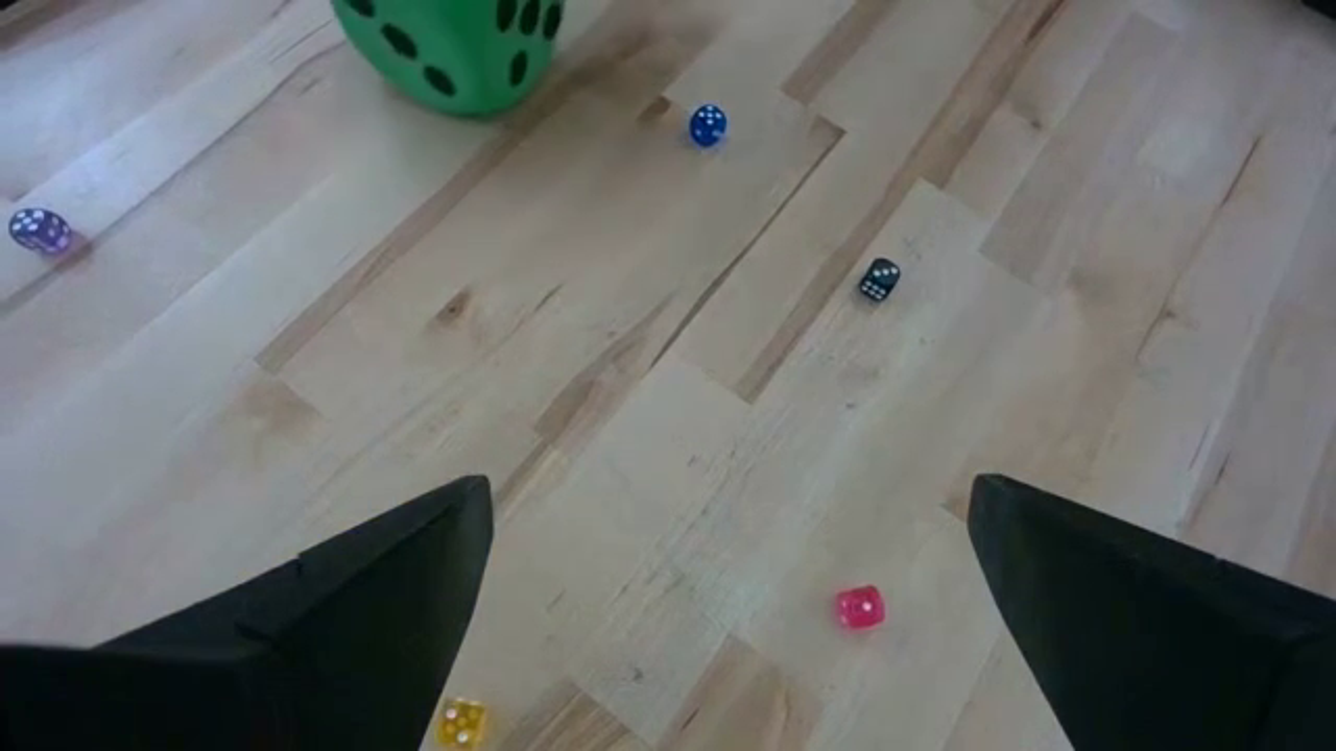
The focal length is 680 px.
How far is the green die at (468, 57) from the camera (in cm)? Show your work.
Real size ≈ 8.3 cm
Edge pixels: (366, 57), (550, 57)
Size in the image = 550 − 366 = 184 px
Depth = focal length × real size / size in the image = 680 × 8.3 / 184 = 30.7 cm
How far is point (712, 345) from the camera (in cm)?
29.6
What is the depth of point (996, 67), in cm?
37.3
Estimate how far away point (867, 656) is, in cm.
25.5
